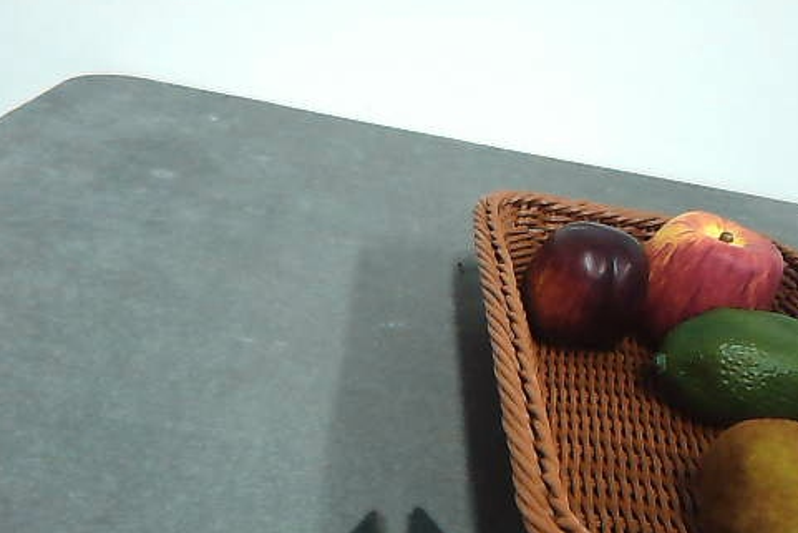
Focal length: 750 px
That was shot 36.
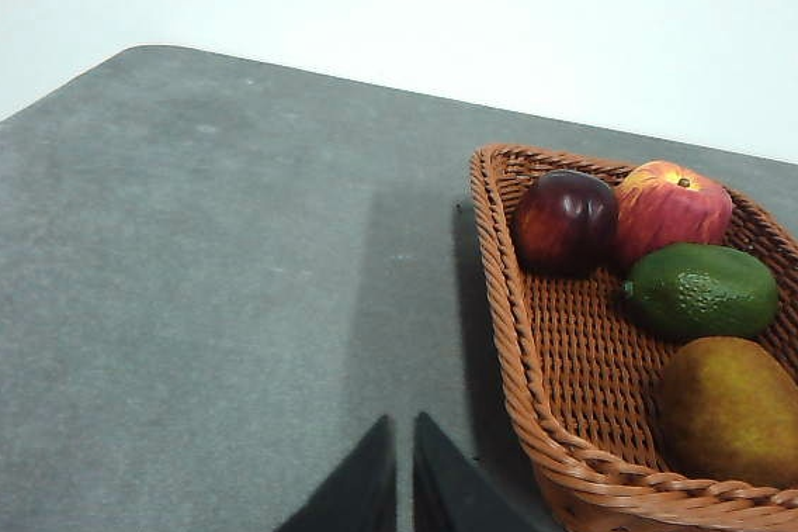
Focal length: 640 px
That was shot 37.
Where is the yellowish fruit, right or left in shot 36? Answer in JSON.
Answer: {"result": "right"}
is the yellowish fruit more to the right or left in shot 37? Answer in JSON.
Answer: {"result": "right"}
